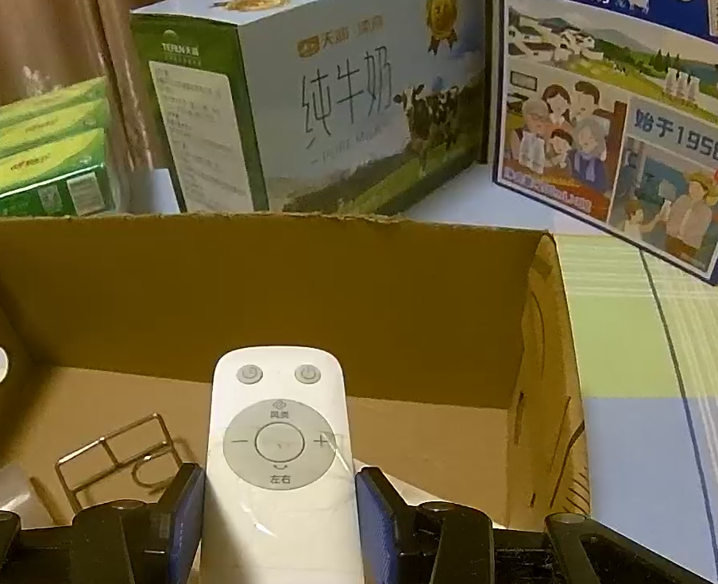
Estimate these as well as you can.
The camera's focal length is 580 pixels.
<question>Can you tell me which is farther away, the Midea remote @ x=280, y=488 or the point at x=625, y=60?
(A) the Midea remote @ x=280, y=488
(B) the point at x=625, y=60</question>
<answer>B</answer>
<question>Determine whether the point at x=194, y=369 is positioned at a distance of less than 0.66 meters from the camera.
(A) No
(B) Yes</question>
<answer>B</answer>
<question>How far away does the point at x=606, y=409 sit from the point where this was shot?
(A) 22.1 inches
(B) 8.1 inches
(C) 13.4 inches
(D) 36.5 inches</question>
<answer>C</answer>
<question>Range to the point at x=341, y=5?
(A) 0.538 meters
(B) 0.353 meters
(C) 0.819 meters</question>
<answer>B</answer>
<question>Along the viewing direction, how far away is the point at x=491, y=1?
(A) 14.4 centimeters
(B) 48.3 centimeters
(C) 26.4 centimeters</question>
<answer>B</answer>
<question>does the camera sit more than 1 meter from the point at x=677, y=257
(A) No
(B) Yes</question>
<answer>A</answer>
